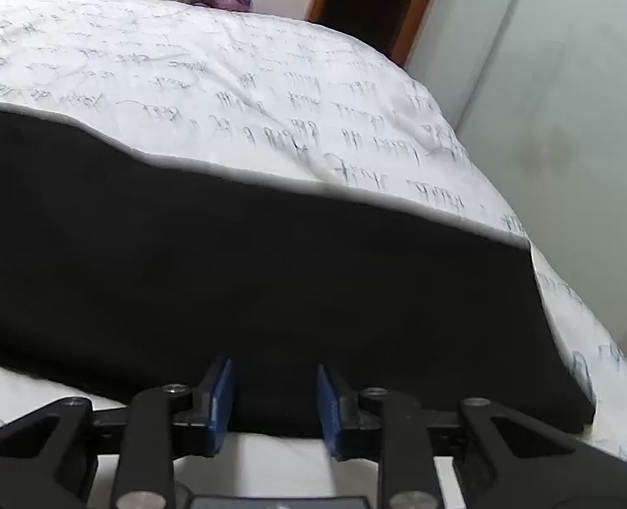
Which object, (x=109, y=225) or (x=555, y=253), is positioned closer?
(x=109, y=225)

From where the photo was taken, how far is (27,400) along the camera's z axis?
0.12 metres

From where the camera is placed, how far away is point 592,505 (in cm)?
4.7

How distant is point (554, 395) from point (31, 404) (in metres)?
0.20

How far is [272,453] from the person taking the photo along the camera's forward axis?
13.1cm

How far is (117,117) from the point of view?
0.29 meters

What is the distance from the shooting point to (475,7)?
42.34 inches

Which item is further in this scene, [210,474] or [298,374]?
[298,374]

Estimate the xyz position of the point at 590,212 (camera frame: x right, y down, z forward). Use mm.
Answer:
(379, -57, 550)

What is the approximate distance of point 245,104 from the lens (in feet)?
1.17

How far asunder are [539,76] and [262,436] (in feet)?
2.68

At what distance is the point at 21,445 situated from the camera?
0.06 metres

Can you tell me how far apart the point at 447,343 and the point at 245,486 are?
10.8 centimetres

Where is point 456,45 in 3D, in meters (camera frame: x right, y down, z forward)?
(0.412, -0.590, 1.180)

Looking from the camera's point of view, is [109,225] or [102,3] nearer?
[109,225]

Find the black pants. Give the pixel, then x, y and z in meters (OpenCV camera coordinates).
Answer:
(166,262), at (-0.061, 0.003, 0.185)

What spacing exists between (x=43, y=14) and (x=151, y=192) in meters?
0.50

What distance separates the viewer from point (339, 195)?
26.6cm
